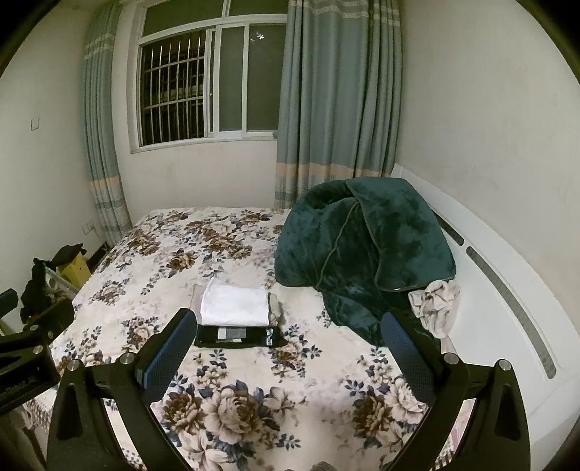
Q: Camera-to-dark green plush blanket at (363,250) range? Answer in a sentence.
A: The depth is 93.9 centimeters.
Q: Find the distance between the crumpled off-white cloth at (437,303) and the camera. Answer in a sentence.
A: It's 74.0 centimeters away.
Q: Please report the distance between the lens and the surface at (362,220). Tell me briefly.
A: Somewhere near 98.1 centimeters.
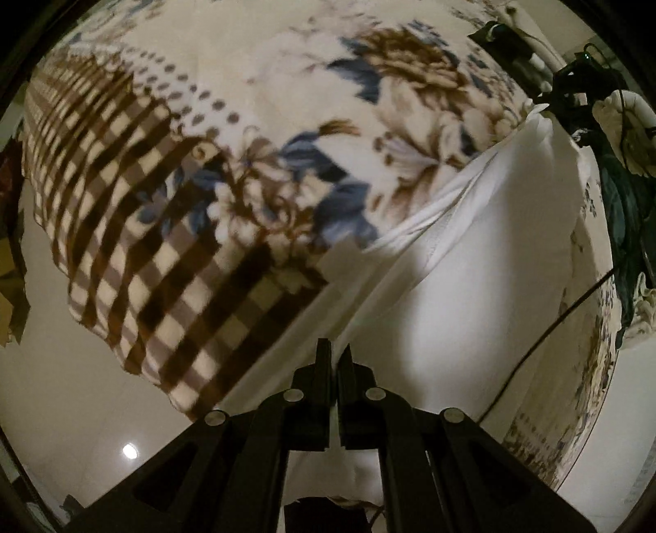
Q: Camera-to-surface at (405,379) range? Answer in a sentence.
A: The depth is 13.3 centimeters.
Q: Find the distance between the surface at (357,389) and the camera. Answer in a sentence.
A: It's 7.9 centimeters away.
Q: Please report the distance between the lens and the surface at (320,362). Tell me briefly.
A: Somewhere near 9.4 centimeters.
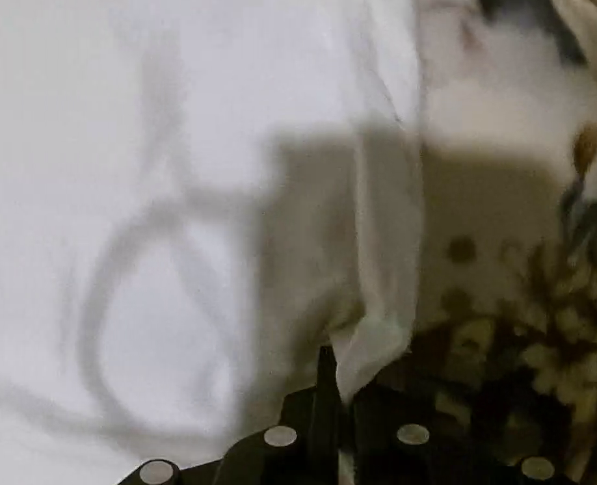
Q: Camera-to-white garment at (109,134) range? Answer in a sentence.
A: The depth is 9.9 centimeters.
Q: Find the distance between the surface at (170,119) and the camera. Answer in a sentence.
A: It's 10.1 centimeters away.
Q: Please report the distance between the lens and the surface at (478,270). Tell me briefly.
A: Somewhere near 10.4 centimeters.
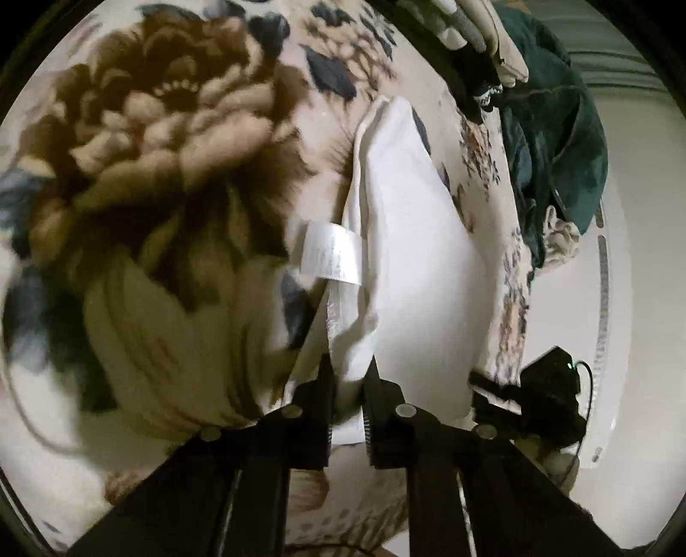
Q: Camera-to-surface at (188,169) range? Answer in a sentence.
A: The depth is 9.3 centimeters.
Q: Find the distance between the cream floral-print blanket at (171,172) and the camera. Answer in a sentence.
A: It's 8.7 centimeters away.
Q: Please report the distance between the lens and the surface at (150,387). Tell me briefly.
A: Somewhere near 8.8 centimeters.
